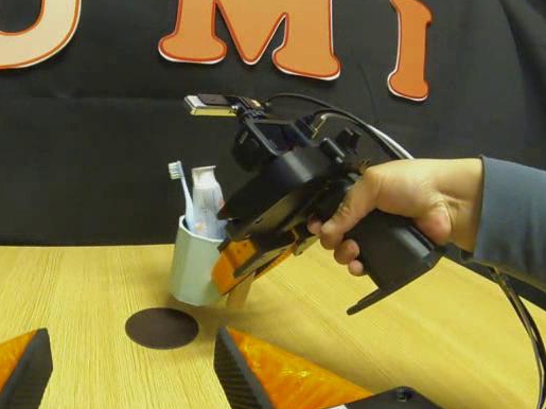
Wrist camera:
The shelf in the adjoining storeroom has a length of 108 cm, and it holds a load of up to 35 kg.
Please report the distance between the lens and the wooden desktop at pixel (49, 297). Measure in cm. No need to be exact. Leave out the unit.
38
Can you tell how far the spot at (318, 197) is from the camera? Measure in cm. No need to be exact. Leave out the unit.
29
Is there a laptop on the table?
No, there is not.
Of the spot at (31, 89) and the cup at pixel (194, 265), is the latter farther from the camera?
No
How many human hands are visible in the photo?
One hand.
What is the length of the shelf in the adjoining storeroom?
108 cm.
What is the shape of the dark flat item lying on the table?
The dark flat item is round.
